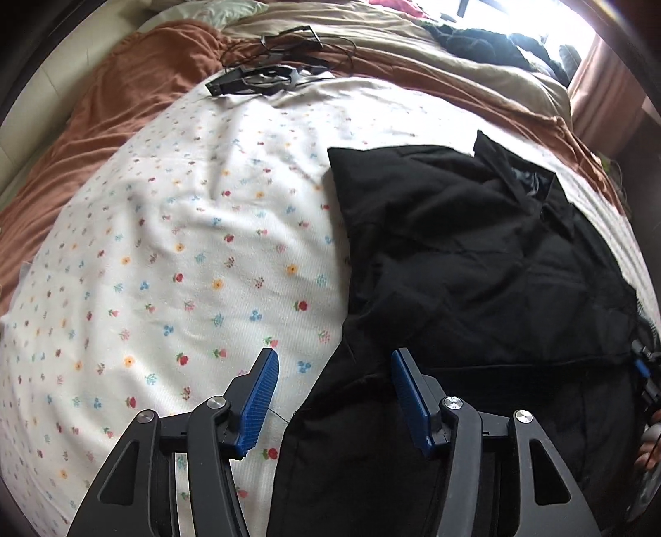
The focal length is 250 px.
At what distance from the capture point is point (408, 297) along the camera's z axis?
4.77 inches

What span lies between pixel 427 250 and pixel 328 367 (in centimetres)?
9.4

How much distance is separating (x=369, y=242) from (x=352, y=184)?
56 mm

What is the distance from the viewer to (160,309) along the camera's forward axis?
0.422 ft

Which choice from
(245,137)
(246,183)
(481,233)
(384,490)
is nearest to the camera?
(384,490)

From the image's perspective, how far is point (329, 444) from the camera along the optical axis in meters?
0.095

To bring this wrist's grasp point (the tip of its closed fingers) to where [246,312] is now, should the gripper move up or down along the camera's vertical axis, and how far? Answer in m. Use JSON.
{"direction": "up", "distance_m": 0.021}

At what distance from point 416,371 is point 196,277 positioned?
0.133 meters

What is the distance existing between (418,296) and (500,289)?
6.2 centimetres

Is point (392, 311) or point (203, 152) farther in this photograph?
point (203, 152)

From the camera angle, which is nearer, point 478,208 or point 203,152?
point 478,208

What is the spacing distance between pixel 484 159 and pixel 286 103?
259 millimetres

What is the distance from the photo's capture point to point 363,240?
0.150 m

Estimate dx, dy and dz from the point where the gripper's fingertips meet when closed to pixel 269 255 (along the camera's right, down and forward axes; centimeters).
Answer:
(-3.9, -5.5, 2.7)

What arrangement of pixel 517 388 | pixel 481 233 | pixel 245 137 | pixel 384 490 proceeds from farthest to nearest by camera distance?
1. pixel 245 137
2. pixel 481 233
3. pixel 517 388
4. pixel 384 490

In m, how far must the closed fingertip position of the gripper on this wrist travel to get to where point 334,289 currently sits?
0.039

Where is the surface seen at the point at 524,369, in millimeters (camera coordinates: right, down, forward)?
(116, 49, 116)

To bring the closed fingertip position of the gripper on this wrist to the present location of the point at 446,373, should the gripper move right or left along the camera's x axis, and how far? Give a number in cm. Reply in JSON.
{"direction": "right", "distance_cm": 5.6}

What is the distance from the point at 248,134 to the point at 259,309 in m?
0.200

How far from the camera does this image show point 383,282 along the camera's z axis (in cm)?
13.0

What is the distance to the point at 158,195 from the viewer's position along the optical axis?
0.169 m

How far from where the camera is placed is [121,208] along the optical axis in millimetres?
157

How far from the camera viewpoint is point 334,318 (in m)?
0.142

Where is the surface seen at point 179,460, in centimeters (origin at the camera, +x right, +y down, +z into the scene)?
(-7.6, 8.6, 8.9)

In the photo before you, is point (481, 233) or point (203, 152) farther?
point (203, 152)

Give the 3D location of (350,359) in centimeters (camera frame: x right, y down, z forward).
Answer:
(0.8, 3.3, 11.3)

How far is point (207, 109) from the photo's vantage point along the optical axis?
0.819 ft
